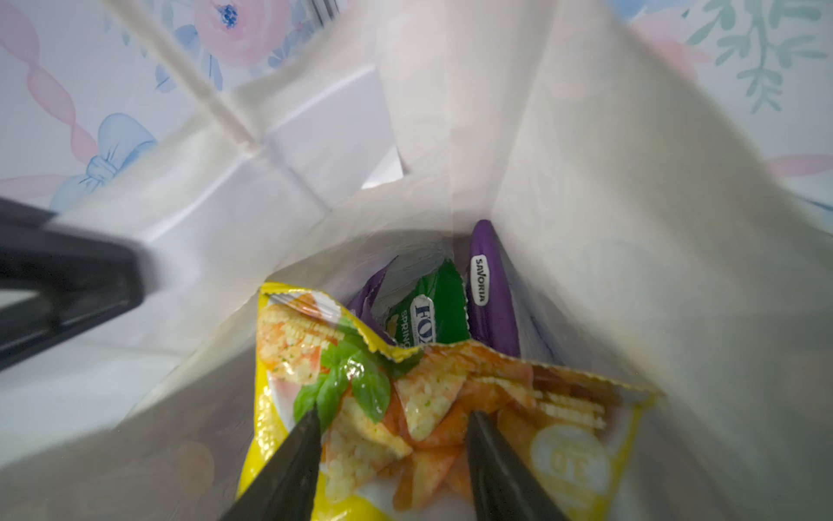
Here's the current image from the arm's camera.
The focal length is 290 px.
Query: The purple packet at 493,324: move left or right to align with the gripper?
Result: left
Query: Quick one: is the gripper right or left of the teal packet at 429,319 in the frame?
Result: left
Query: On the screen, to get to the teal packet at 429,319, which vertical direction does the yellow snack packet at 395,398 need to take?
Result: up
